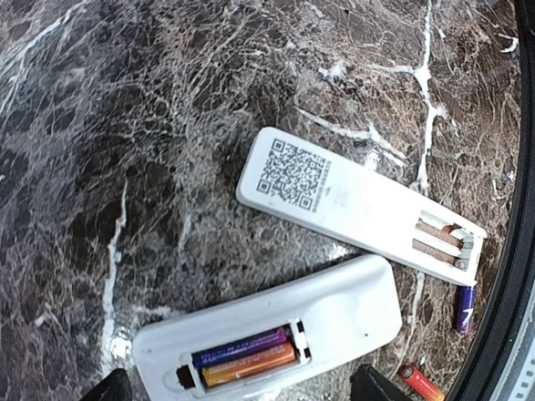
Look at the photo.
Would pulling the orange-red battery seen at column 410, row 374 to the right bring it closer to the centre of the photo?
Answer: no
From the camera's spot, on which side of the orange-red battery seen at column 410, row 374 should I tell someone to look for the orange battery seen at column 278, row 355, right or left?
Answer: left
